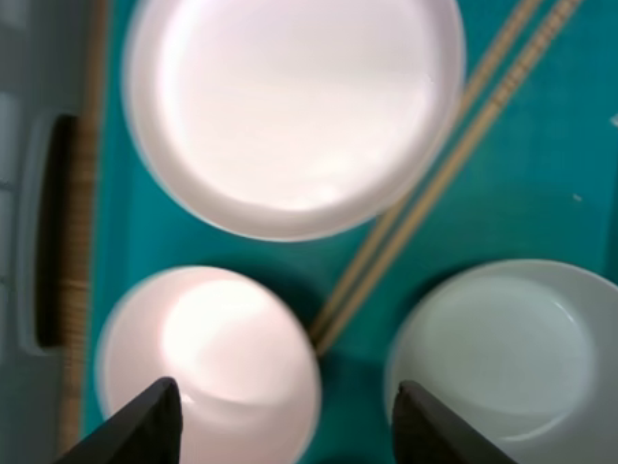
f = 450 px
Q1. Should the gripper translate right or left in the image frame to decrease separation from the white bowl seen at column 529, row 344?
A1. right

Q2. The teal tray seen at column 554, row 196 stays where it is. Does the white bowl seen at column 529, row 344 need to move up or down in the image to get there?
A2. up

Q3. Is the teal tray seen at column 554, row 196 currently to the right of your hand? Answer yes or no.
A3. Yes.

